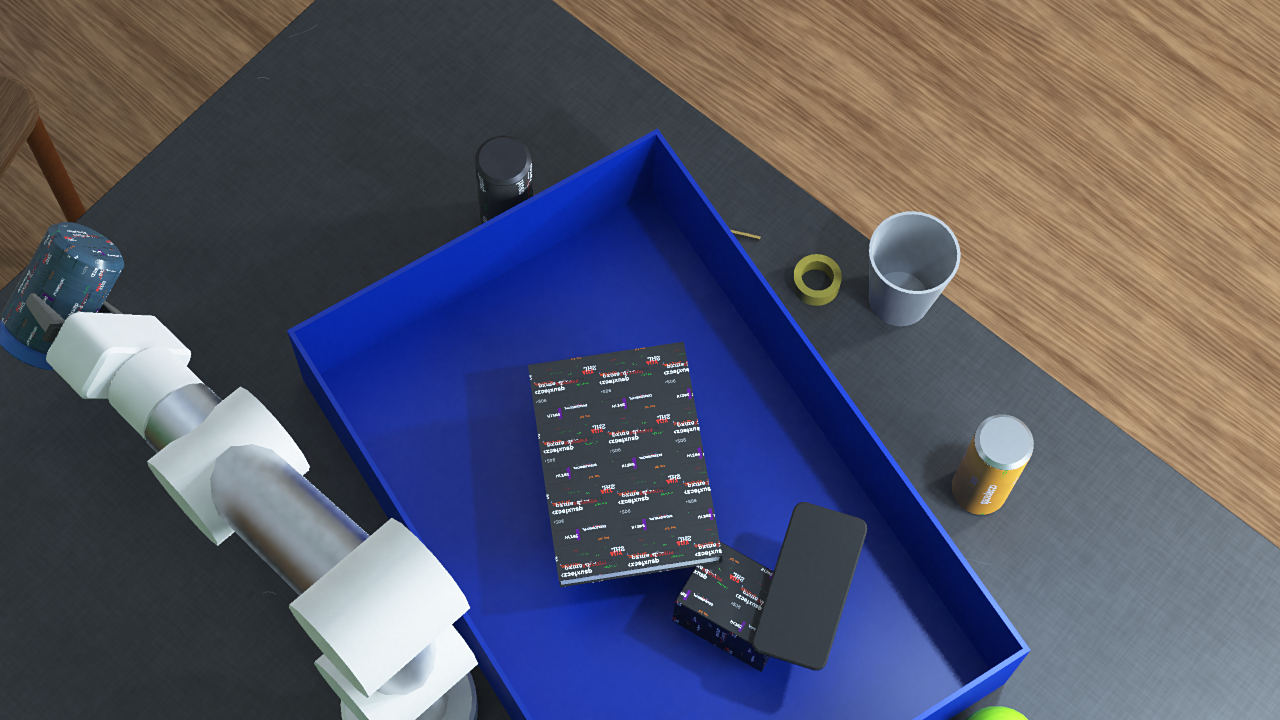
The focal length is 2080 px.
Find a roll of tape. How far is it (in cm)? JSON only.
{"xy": [819, 265], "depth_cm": 205.7}
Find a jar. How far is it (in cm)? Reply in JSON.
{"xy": [62, 283], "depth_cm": 182.0}
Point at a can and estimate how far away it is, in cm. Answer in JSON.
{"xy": [992, 464], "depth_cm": 185.1}
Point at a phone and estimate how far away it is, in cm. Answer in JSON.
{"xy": [809, 586], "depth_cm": 184.7}
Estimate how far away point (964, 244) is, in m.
3.03
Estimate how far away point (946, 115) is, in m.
3.11
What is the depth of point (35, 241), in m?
2.99
